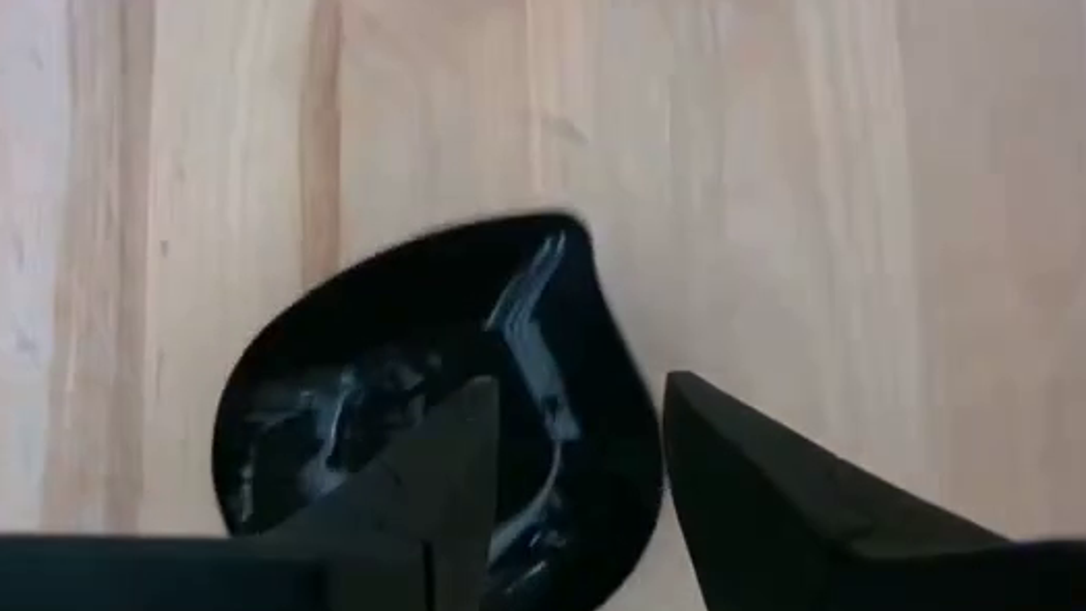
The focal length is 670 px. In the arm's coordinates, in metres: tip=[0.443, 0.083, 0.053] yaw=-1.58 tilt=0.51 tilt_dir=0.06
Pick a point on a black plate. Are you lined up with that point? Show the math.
Black plate: at (473, 303)
Going straight down, the gripper lands at: (568, 396)
Offset right in the picture ≈ -0.020 m
Offset up in the picture ≈ 0.019 m
Picture right, in the arm's axes = (cos(yaw), sin(yaw)) = (cos(-1.58), sin(-1.58)) = (-0.009, -1.000)
Picture up, in the arm's axes = (-sin(yaw), cos(yaw)) = (1.000, -0.009)
Move = offset right × picture right + offset up × picture up = -0.020 × (-0.009, -1.000) + 0.019 × (1.000, -0.009) = (0.019, 0.020) m
New position = tip + move = (0.443, 0.083) + (0.019, 0.020) = (0.462, 0.103) m
Distance to move = √(0.019² + 0.020²) = 0.028 m
Lined up (within 0.02 m)? 0.028 ≥ 0.02, so no
